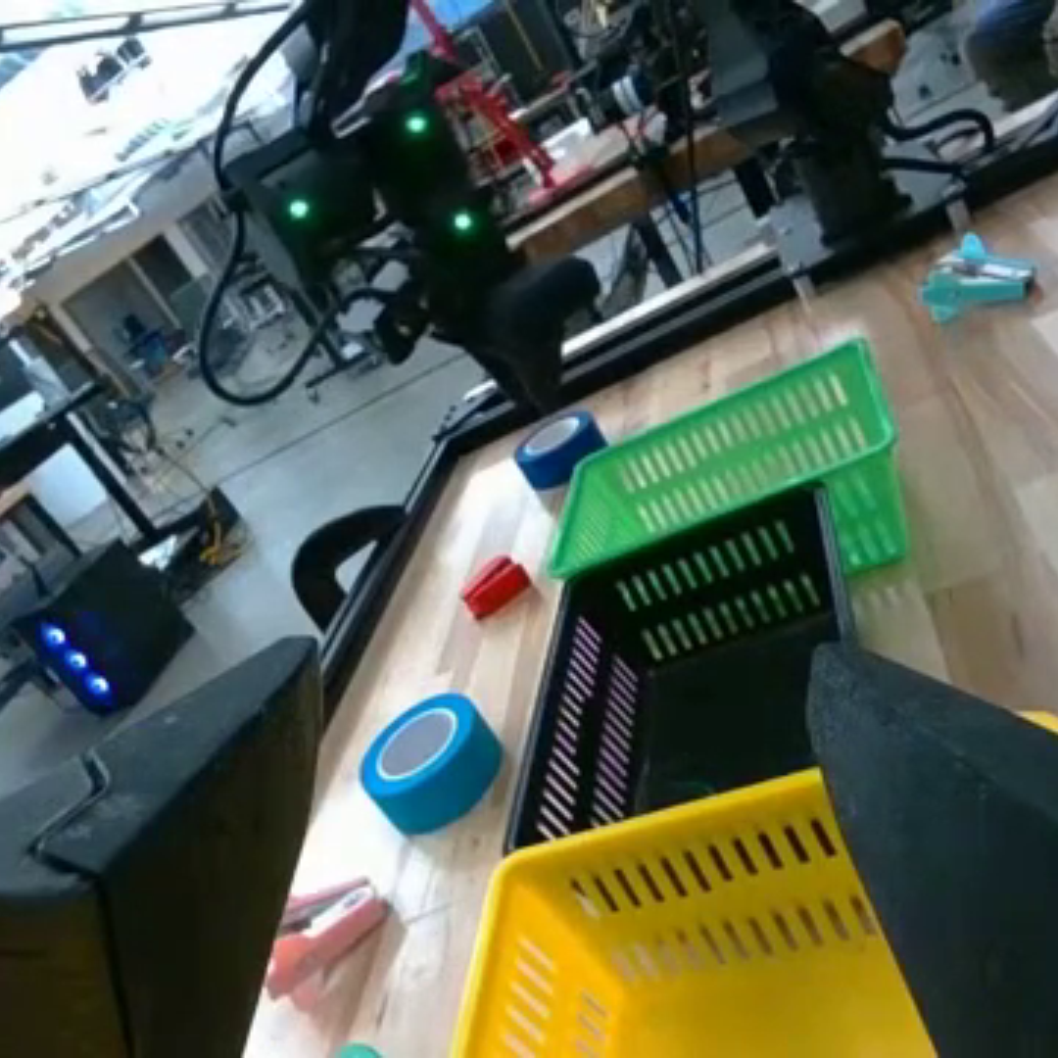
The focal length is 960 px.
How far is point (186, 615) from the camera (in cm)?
360.4
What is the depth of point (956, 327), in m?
0.528
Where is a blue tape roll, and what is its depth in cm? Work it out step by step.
Pixel: (433, 759)
Edge pixels: (379, 804), (487, 723)
Size in the image = √((487 - 379)² + (804 - 723)²) = 135 px
Real size ≈ 5.8 cm
Distance = focal length · real size / size in the image = 960 · 5.8 / 135 = 41.2 cm
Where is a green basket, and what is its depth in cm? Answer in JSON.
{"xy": [797, 430], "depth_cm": 45.9}
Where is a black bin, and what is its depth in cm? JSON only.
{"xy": [695, 627], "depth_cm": 40.1}
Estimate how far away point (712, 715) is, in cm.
36.7
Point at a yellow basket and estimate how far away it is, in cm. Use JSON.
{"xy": [680, 930], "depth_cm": 27.0}
